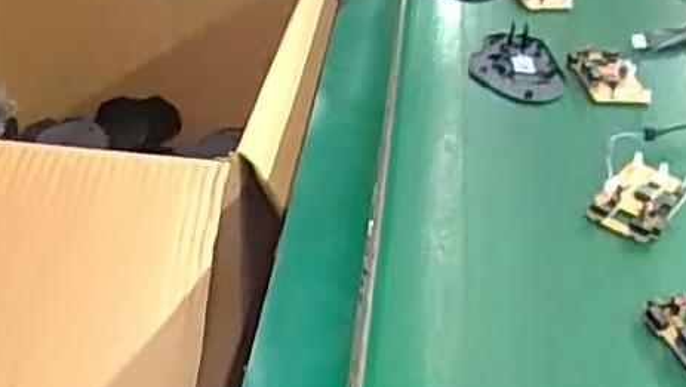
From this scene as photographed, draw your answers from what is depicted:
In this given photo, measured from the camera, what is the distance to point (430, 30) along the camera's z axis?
2.539ft

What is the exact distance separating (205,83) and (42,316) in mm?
429

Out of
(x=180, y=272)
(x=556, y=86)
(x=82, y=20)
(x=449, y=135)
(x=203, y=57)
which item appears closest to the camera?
(x=180, y=272)

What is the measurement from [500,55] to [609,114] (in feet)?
0.377

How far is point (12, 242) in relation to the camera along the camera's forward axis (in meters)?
0.591

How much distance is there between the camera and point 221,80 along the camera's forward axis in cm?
97.4

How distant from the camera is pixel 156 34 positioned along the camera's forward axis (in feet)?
3.435

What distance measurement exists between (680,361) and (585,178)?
6.08 inches

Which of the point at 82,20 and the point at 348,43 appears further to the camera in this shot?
the point at 82,20

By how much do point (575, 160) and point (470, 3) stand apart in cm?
30.8

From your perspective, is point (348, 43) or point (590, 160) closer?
point (590, 160)

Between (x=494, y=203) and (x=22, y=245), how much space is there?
12.72 inches

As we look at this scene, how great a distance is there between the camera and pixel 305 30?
2.760 feet

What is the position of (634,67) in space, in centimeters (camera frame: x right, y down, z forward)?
(24.3, -10.5, 73.3)

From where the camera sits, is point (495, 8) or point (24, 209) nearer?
point (24, 209)

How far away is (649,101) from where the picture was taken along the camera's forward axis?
695 millimetres

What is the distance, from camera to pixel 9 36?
126.0 cm

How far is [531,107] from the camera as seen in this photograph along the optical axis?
678 millimetres

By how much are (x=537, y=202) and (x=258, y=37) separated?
43.9 cm

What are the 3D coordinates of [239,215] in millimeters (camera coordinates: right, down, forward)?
(-74, 16, 616)

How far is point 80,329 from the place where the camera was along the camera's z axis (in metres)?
0.619

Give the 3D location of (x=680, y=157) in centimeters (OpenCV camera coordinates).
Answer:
(23.8, -2.5, 62.0)

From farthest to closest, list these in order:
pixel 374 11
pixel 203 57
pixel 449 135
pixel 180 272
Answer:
pixel 203 57 > pixel 374 11 > pixel 449 135 > pixel 180 272
